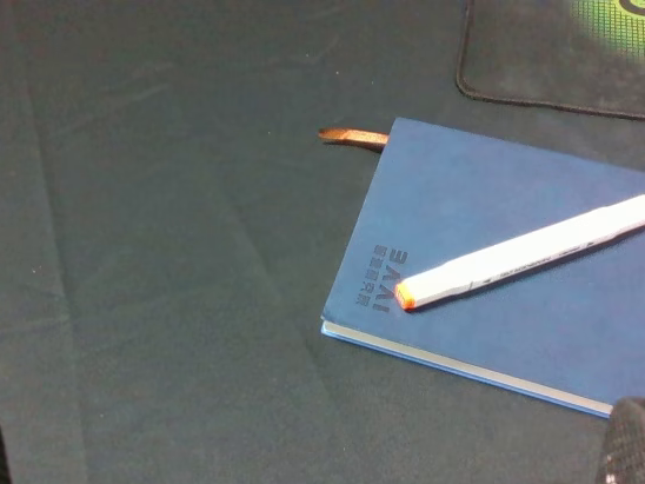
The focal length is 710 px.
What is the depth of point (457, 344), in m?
0.371
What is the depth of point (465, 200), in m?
0.414
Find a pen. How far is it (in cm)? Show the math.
Pixel: (476, 270)
Endpoints: (516, 236), (528, 269)
Apparent span = sqrt((528 - 516)^2 + (269 - 236)^2) = 35 px
Real span: about 1.9 cm
Distance = focal length * real span / apparent span = 710 * 1.9 / 35 = 38.5 cm
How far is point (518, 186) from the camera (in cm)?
41.9
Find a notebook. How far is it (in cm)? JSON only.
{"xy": [554, 335], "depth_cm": 37.3}
